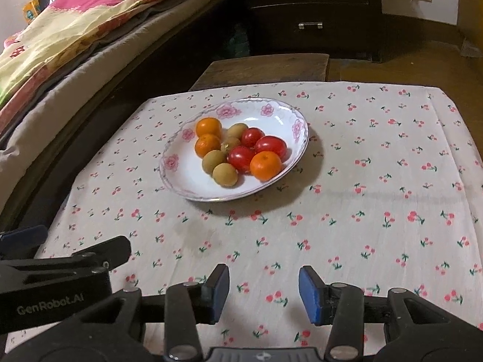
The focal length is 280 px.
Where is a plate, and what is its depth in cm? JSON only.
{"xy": [183, 175], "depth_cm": 32.7}
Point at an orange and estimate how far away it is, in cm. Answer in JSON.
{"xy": [265, 163], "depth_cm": 28.1}
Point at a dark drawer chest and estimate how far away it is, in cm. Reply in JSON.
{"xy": [302, 2], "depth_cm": 80.2}
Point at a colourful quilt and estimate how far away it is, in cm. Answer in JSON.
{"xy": [93, 7], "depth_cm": 48.8}
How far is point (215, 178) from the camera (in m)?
0.305
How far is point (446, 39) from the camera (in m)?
0.965
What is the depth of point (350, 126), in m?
0.341
